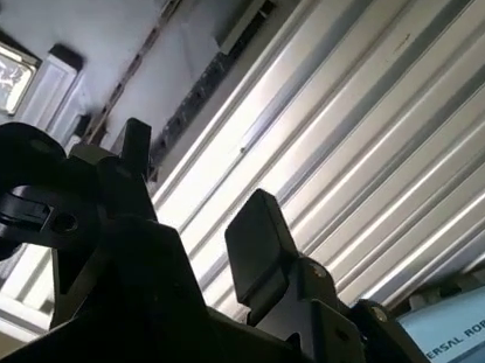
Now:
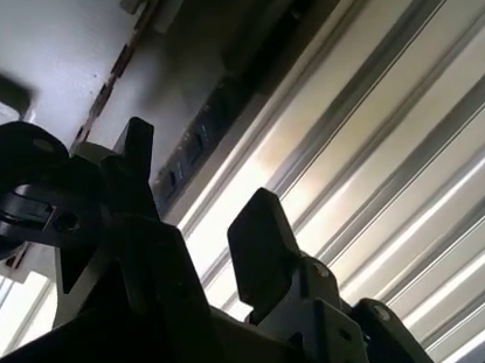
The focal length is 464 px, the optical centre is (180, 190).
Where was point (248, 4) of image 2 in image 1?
[235, 6]
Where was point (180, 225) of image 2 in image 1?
[180, 164]
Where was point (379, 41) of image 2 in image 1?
[322, 36]
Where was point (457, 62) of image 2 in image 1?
[375, 53]
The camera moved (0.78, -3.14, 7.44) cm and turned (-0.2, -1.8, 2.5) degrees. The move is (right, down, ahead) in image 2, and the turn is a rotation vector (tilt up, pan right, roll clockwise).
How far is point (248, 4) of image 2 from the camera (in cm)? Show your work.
Match in image 1: (235, 6)
Lens distortion: small
Corrected for the turn = (235, 6) rotated by (0.2, 1.8, -2.5) degrees = (242, 1)
Disparity in x = 242 - 248 = -6 px, too small to triangulate
Depth ~ 14.8 cm
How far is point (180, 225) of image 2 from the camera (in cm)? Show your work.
Match in image 1: (180, 164)
Lens distortion: small
Corrected for the turn = (180, 164) rotated by (0.2, 1.8, -2.5) degrees = (193, 162)
Disparity in y = 162 - 225 = -63 px
Pixels from centre = 162 - 190 = -28 px
Depth = (focal length * move down - pixels from centre * move ahead) / disparity = (464 * (-3.14) - (-28) * 7.44) / (-63) = (-1456.96 - (-208.32)) / (-63) = -1248.64 / (-63) = 19.8 cm
